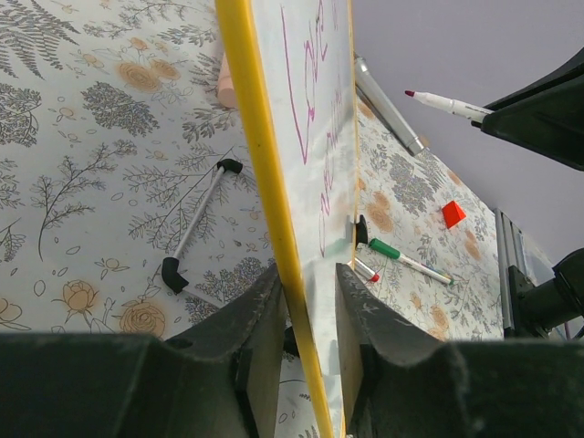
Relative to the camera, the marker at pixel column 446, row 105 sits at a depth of 11 in.
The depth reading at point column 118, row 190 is 12 in.
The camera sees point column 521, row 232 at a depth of 33 in.
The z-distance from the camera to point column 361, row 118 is 27 in.
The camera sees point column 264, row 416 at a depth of 3 in.
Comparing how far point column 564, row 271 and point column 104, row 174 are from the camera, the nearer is point column 104, row 174.
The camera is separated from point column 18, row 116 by 11 in.
